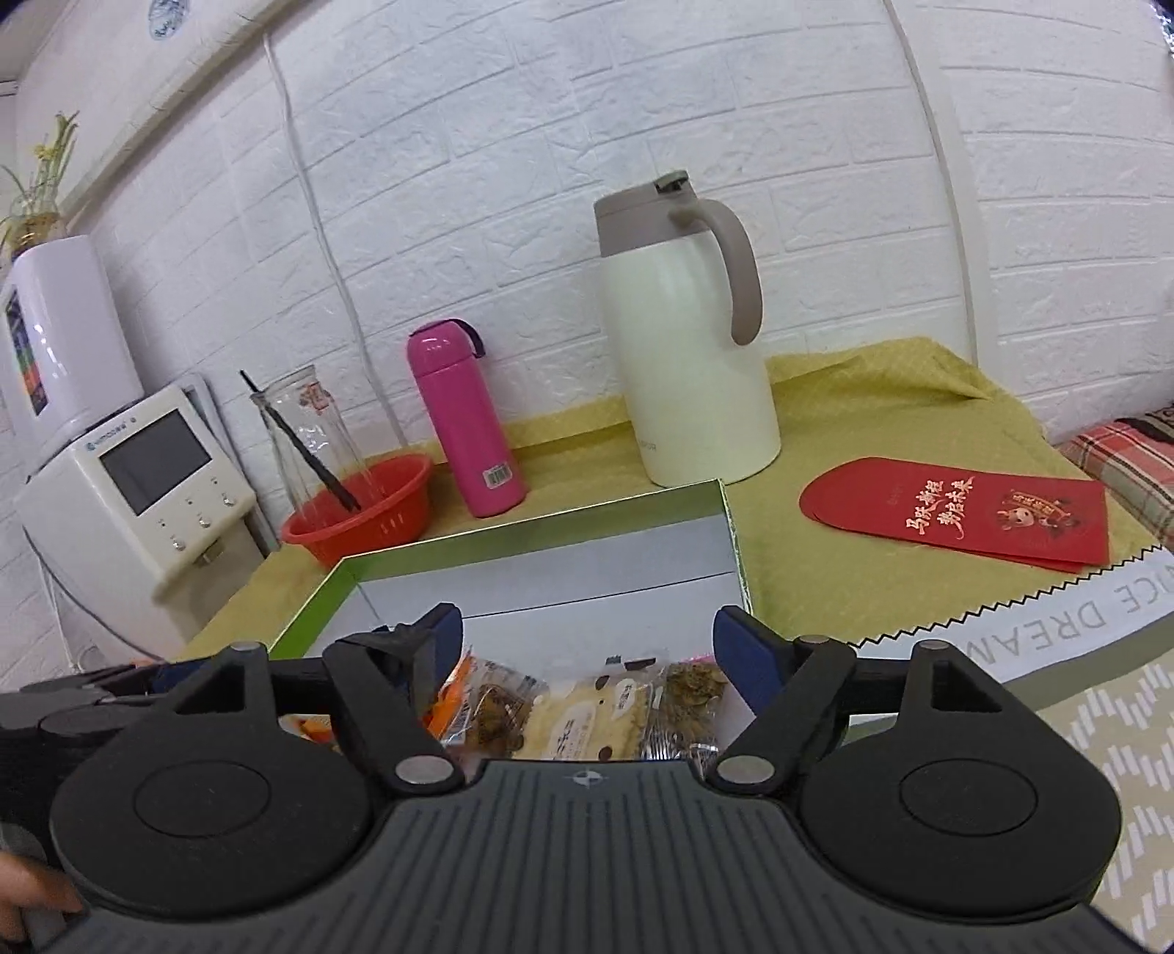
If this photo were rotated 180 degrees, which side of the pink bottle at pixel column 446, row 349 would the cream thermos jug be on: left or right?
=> left
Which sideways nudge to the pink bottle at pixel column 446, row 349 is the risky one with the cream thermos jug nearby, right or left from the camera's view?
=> right
